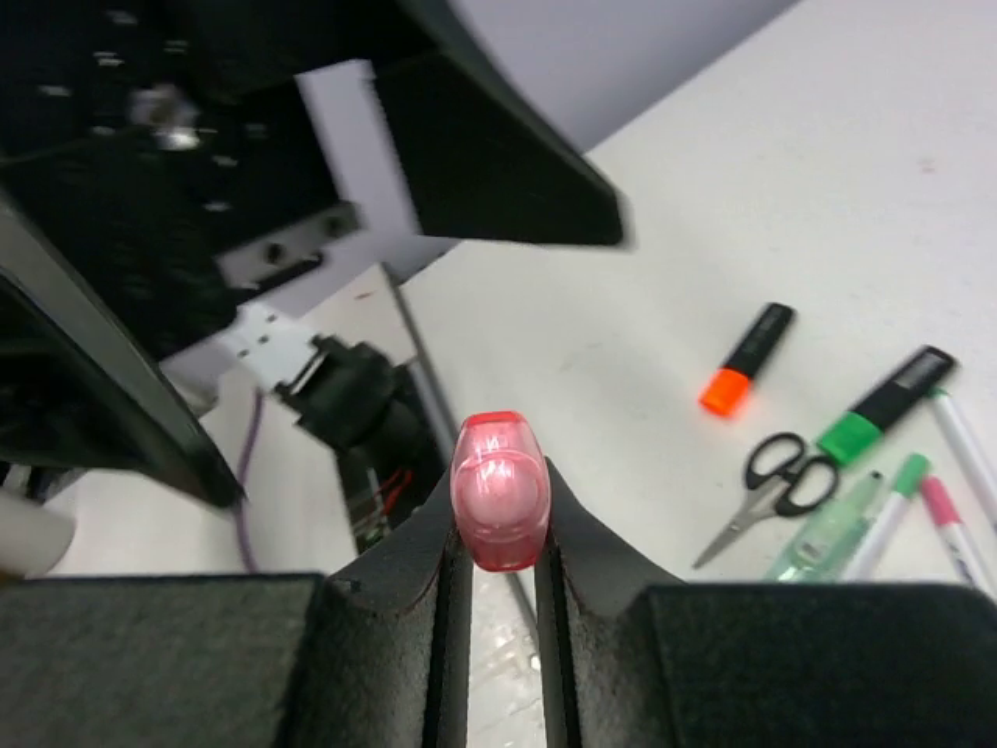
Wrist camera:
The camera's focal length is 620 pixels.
(1) Which side of the image, right or left, is nearer to the orange highlighter at [748, 359]?
A. right
B. left
Solution: A
(2) Which way could the pink highlighter at [500, 491] slide in the image and risk hitting the orange highlighter at [748, 359], right or left?
A. right
B. left
Solution: A
(3) Suppose two grippers wait at opposite side edges of the image. Which one, right or left, has the shorter reach to the black-handled scissors?
A. right
B. left
Solution: A
(4) Would you be wrong to say the black-handled scissors is in neither the centre nor the left of the picture?
A. no
B. yes
Solution: A
(5) Where, left or right, would the green highlighter at [888, 402] be in a left-right mirrored copy of the picture?
A. right
B. left
Solution: B
(6) If the camera may only move in a straight line, which of the black-handled scissors or the pink highlighter at [500, 491] is the longer trip to bump?
A. the pink highlighter
B. the black-handled scissors
Solution: B
